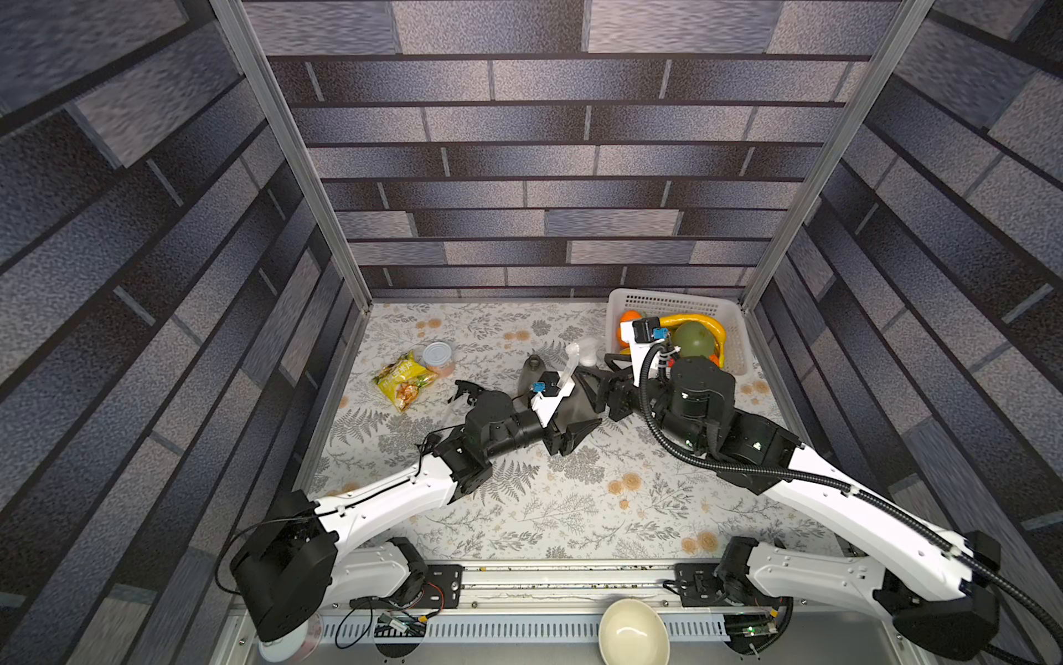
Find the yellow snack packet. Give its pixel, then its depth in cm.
(402, 380), 100.7 cm
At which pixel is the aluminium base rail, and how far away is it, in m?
(655, 583), 0.771 m
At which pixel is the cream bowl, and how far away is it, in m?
(632, 632), 0.704 m
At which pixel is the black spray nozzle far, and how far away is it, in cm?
(463, 387), 102.7 cm
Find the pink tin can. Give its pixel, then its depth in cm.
(437, 356), 102.9 cm
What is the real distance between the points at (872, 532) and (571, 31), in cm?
90.1
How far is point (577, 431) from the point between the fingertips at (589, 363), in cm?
11.0
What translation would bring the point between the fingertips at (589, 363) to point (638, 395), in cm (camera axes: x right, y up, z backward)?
5.6, -3.8, 9.2
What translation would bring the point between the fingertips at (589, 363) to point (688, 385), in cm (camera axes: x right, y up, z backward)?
8.9, -1.3, 18.7
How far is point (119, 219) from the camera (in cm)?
52.5
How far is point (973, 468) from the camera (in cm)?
62.4
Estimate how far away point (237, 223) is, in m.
0.740
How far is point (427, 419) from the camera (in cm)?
98.6
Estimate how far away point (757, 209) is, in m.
1.045
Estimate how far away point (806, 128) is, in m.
0.888
